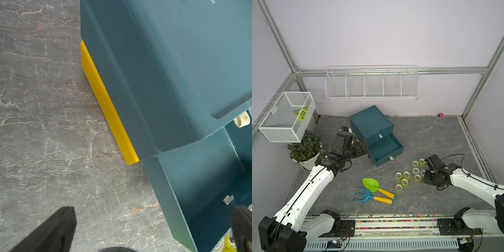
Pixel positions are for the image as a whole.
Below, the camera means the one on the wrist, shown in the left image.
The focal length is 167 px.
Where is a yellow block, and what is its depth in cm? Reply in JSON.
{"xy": [106, 102], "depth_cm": 26.8}
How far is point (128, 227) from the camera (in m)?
0.282
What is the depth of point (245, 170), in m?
0.310
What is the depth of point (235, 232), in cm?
9.1
